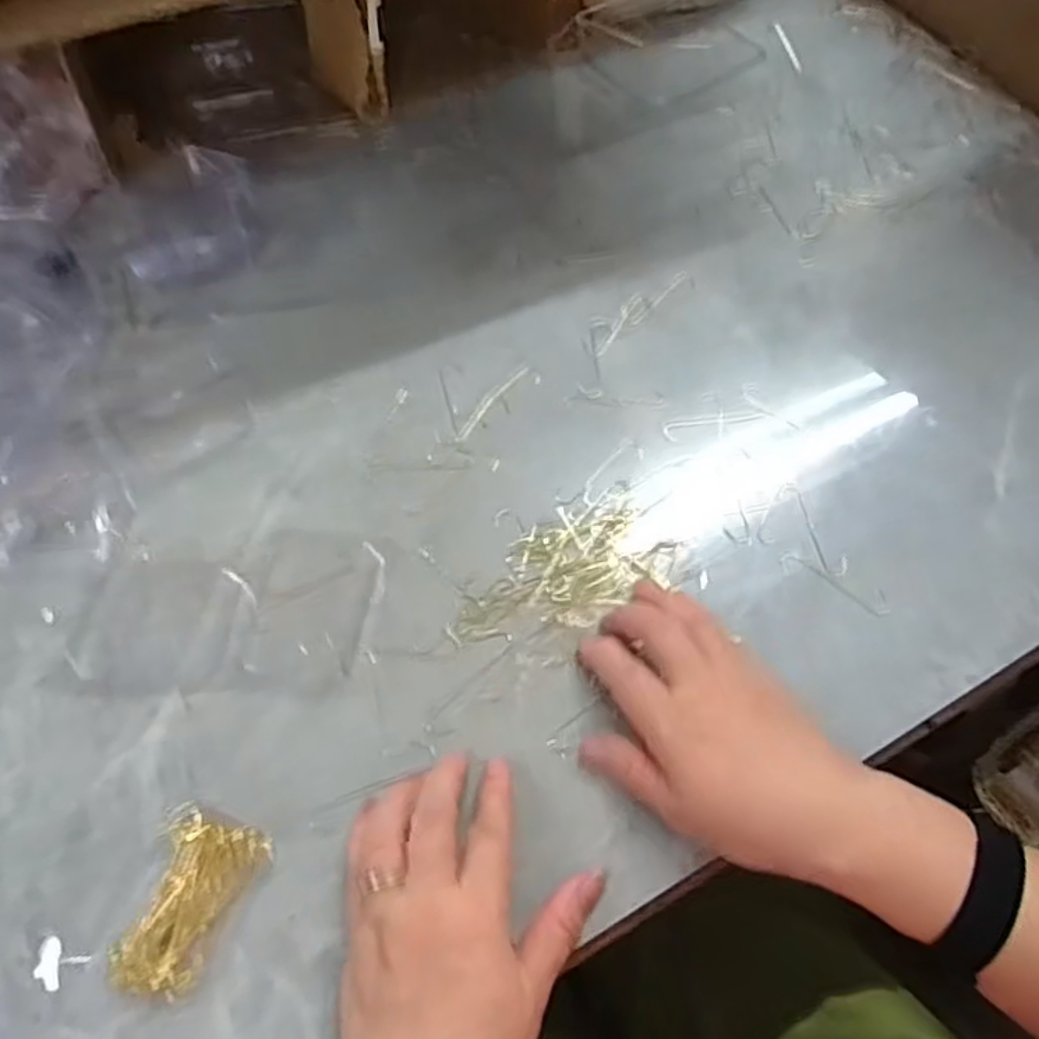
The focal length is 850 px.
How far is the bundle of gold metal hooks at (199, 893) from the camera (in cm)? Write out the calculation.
Edge pixels: (229, 818), (143, 999)
Real span ≈ 8.7 cm
Span in the image = sqrt((229 - 143)^2 + (999 - 818)^2) = 200 px
Depth = focal length * real span / span in the image = 850 * 8.7 / 200 = 37.0 cm
